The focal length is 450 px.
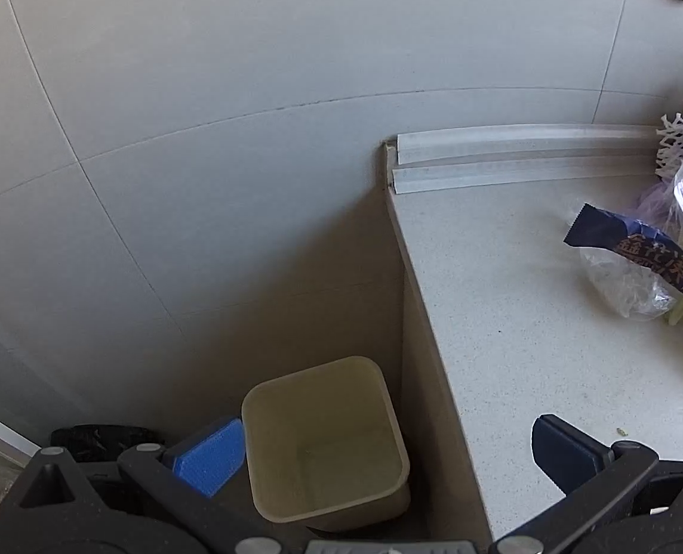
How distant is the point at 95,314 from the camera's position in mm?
599

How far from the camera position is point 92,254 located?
51.1cm

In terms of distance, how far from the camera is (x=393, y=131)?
45.1 centimetres

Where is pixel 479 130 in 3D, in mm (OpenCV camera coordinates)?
(147, -163, 453)

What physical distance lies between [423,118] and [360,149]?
0.246 feet

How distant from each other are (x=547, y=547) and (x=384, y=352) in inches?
29.36

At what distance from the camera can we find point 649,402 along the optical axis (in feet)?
0.98

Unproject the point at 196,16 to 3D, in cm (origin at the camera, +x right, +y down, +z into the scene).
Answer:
(-13.1, -22.8, 32.5)

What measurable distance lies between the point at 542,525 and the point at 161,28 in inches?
16.64

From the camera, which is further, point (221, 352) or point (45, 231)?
point (221, 352)

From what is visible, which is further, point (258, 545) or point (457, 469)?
point (457, 469)

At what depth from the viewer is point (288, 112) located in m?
0.42

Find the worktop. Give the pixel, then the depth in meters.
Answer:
(511, 340), 0.354 meters

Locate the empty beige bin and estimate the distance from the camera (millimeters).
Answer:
(326,439), 764 millimeters

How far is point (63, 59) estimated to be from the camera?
0.32m

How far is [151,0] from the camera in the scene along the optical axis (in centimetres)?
30.4

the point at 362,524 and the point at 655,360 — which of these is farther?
the point at 362,524

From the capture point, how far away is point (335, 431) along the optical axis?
76.0 cm

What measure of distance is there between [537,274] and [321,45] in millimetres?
295
